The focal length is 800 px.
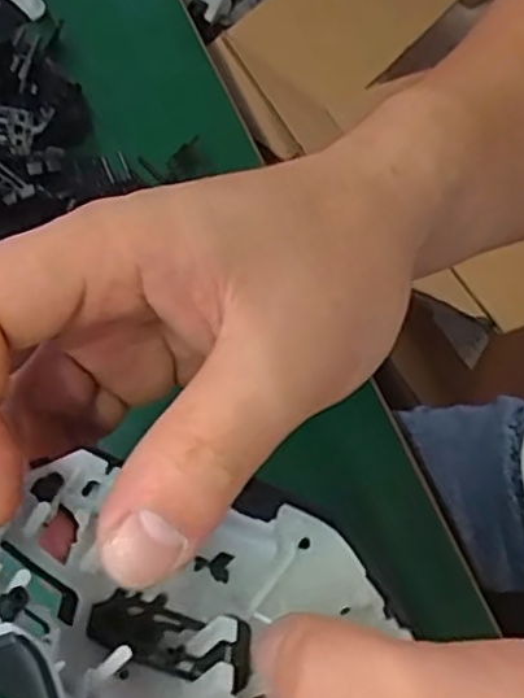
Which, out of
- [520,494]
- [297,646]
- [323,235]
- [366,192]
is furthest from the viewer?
[520,494]

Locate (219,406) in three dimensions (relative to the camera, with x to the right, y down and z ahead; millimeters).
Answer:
(-10, 13, 180)

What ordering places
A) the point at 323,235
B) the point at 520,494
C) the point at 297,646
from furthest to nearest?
1. the point at 520,494
2. the point at 323,235
3. the point at 297,646

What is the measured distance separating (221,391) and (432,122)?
0.133 m

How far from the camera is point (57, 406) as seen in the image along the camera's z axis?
219mm

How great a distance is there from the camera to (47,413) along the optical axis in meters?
0.217

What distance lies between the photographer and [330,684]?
6.45 inches

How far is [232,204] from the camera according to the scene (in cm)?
19.9

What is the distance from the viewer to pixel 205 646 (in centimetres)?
19.9

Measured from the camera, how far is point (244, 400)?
0.180 m

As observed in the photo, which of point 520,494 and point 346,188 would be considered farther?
point 520,494

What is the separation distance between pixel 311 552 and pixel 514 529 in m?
0.210

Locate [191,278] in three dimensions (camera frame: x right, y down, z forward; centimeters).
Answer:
(-1.7, -1.7, 19.0)

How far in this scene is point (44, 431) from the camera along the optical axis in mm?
218

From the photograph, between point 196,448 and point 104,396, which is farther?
point 104,396

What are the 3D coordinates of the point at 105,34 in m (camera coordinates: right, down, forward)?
(-0.098, -0.196, 0.500)

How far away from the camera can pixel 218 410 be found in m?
0.180

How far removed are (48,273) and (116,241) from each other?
0.018m

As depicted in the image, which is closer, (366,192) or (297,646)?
(297,646)

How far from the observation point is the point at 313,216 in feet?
0.667

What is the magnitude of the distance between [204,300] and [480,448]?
0.951 ft

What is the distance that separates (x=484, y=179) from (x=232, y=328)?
13.6cm

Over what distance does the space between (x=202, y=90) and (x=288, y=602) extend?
13.37 inches
